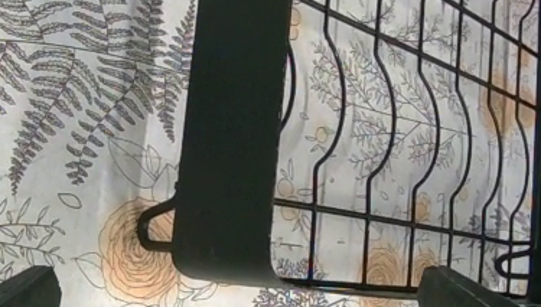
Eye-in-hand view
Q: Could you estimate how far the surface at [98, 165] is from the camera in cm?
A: 22.6
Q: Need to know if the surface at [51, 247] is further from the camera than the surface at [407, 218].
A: No
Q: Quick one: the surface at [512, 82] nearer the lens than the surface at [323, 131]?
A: No
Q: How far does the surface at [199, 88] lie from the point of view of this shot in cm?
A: 21.6
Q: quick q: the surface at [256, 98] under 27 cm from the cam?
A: Yes
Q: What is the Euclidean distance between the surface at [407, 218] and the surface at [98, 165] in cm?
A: 19.1
